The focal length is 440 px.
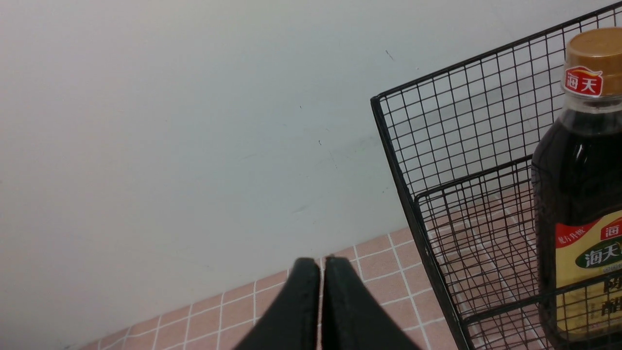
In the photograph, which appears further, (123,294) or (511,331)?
(123,294)

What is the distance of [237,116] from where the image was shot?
0.458m

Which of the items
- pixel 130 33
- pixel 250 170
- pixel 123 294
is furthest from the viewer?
pixel 123 294

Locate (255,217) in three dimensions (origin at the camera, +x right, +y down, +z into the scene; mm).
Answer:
(-71, 46, 545)

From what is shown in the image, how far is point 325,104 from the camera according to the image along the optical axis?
460mm

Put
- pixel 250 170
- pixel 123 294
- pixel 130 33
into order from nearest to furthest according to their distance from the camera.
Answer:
pixel 130 33
pixel 250 170
pixel 123 294

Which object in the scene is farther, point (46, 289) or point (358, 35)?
point (46, 289)

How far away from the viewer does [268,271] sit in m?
0.605

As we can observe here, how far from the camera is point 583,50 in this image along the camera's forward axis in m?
0.205

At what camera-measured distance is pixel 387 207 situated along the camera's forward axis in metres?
0.560

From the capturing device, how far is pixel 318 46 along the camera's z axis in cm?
42.3

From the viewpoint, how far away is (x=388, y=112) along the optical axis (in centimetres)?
46.2

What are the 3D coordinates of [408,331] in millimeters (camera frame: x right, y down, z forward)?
(103, 162, 470)

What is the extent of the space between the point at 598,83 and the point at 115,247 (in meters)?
0.523

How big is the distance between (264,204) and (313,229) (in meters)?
0.077

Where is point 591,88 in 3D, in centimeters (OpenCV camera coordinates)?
(13.2, -4.4, 20.9)

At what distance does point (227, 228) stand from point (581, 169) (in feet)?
1.349

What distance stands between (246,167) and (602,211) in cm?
35.1

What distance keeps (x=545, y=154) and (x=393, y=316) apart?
30.0cm

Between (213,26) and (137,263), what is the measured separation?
32.4 centimetres

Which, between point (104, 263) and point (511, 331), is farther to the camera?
point (104, 263)

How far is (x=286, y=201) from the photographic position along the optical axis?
53.5cm

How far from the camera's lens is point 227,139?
473mm
